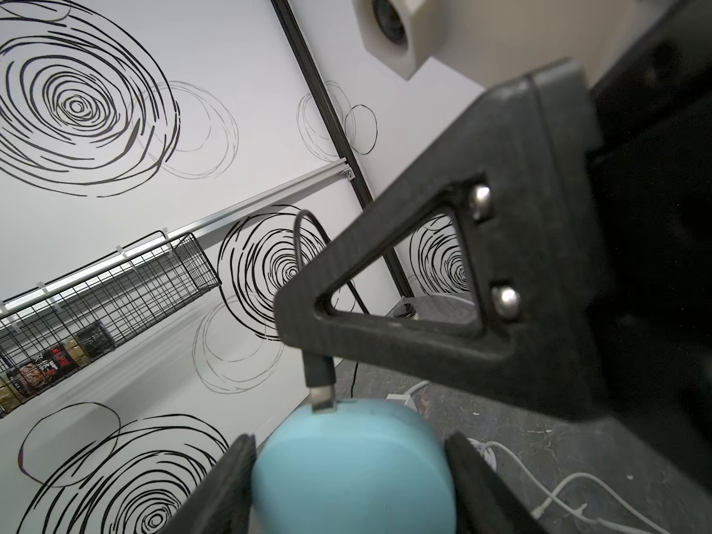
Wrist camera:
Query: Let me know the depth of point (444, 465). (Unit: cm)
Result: 7.7 centimetres
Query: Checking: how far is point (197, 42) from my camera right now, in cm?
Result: 66.2 centimetres
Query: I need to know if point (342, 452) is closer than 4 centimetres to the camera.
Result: no
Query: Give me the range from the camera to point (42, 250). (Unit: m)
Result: 0.463 metres
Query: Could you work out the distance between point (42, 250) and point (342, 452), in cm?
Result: 63.5 centimetres
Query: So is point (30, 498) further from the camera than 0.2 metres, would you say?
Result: yes
